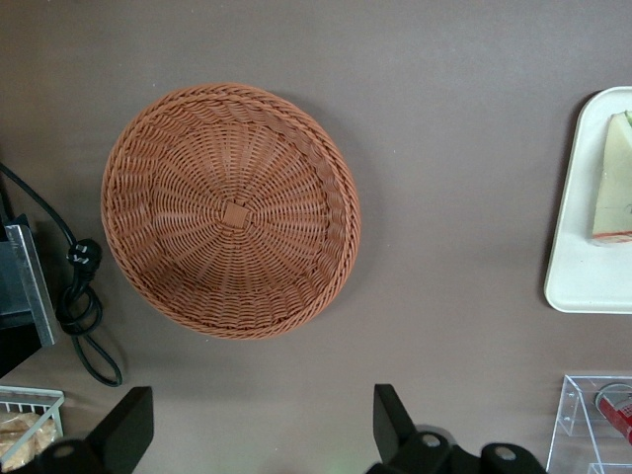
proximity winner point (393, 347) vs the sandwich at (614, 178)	sandwich at (614, 178)
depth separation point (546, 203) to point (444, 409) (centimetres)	9
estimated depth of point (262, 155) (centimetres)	44
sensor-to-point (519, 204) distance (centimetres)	45
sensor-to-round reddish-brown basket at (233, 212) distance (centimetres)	46
